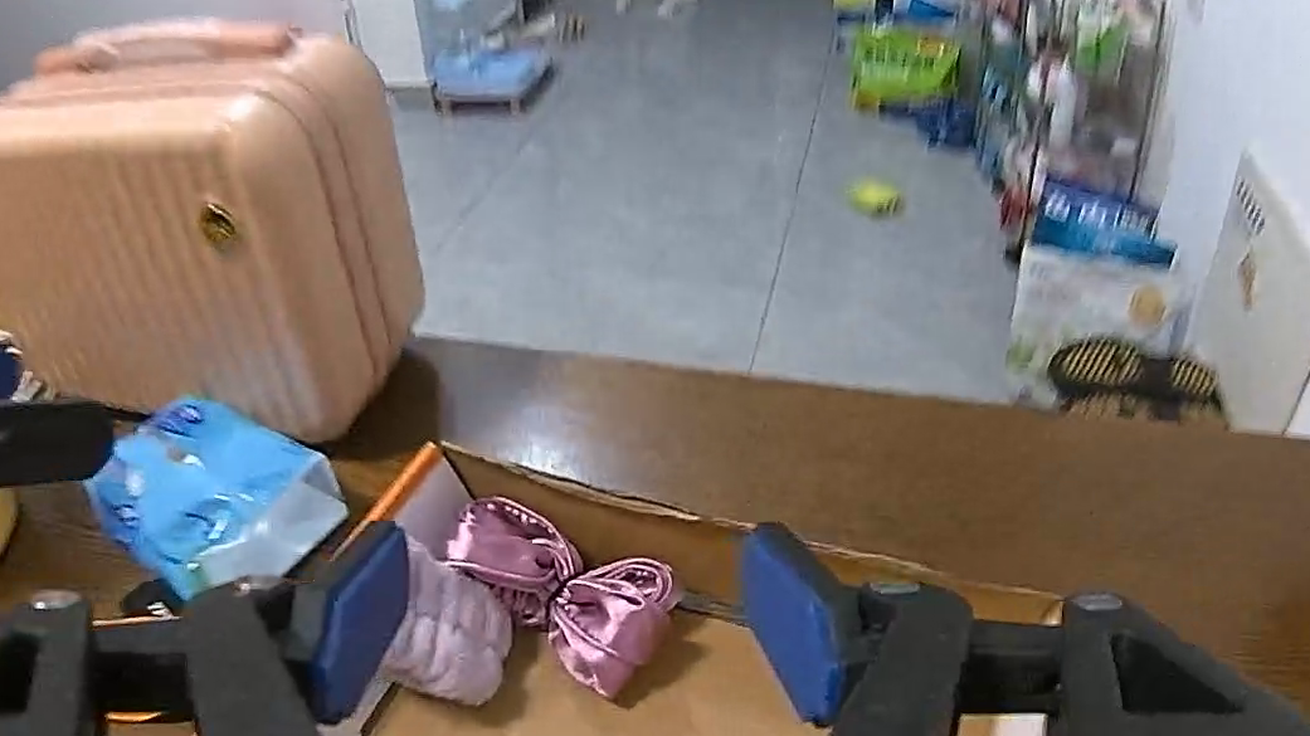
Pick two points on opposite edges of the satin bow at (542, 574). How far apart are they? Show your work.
Real size ≈ 11.1 cm
Edges: (458, 523), (657, 644)
Size in the image = √((657 - 458)² + (644 - 523)²) = 233 px
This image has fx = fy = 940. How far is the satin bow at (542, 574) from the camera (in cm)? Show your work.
Distance from the camera = focal length × real size / size in the image = 940 × 11.1 / 233 = 44.8 cm
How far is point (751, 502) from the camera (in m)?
0.530
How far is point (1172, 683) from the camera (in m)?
0.070
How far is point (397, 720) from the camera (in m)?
0.428
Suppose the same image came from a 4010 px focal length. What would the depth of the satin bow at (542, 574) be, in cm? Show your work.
Distance from the camera = focal length × real size / size in the image = 4010 × 11.1 / 233 = 191.0 cm
